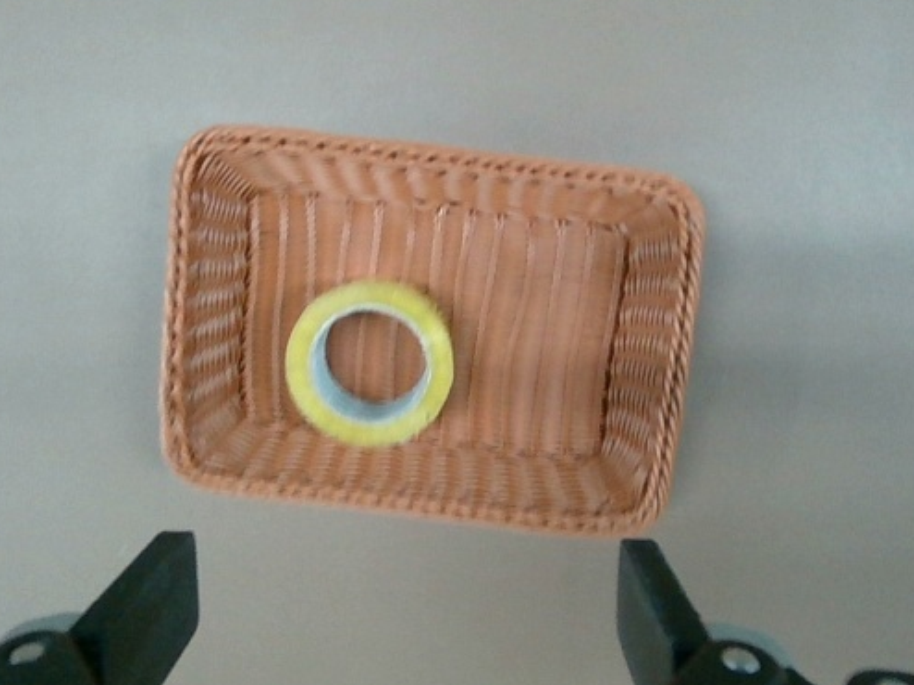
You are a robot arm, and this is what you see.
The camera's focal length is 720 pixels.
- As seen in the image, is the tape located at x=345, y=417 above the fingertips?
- Yes.
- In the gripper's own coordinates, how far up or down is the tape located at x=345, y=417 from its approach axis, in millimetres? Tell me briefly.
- The gripper should go 43mm down.
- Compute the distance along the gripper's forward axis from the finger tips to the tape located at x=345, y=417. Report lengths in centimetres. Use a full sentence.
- The gripper's remaining advance to be level with the tape located at x=345, y=417 is 32.5cm.
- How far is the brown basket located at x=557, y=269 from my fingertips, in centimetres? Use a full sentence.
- The gap between the jaw tips and the brown basket located at x=557, y=269 is about 37.7cm.
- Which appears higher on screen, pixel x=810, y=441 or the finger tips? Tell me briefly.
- Pixel x=810, y=441 is higher in the picture.
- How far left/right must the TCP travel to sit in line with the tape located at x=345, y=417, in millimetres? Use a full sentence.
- The left/right displacement of the tape located at x=345, y=417 relative to the tool tip is 66mm left.
